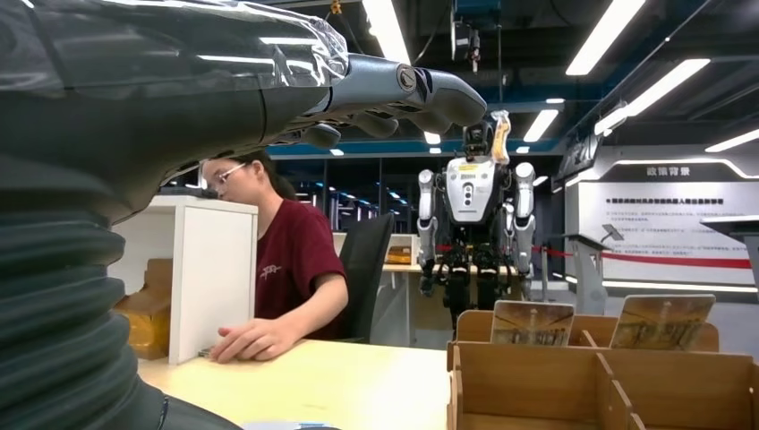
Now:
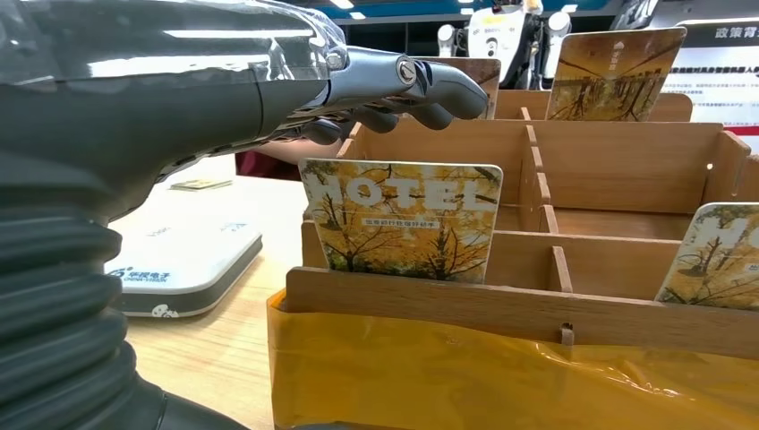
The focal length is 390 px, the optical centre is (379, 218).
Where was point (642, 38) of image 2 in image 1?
[683, 300]
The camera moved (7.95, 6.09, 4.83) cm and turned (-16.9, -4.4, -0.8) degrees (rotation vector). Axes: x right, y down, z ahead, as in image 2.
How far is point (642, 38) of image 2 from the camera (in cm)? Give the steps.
In image 1: (683, 300)
Lens distortion: small
With the camera's turn undone = (683, 300) rotated by (16.9, 4.4, 0.8) degrees = (727, 190)
Shift in y = 190 - 38 = 152 px
Pixels from centre = 190 - 218 = -28 px
Depth = (focal length × move down - pixels from centre × move ahead) / shift = (390 × 6.09 - (-28) × 4.83) / 152 = (2375.1 - (-135.24)) / 152 = 2510.34 / 152 = 16.5 cm
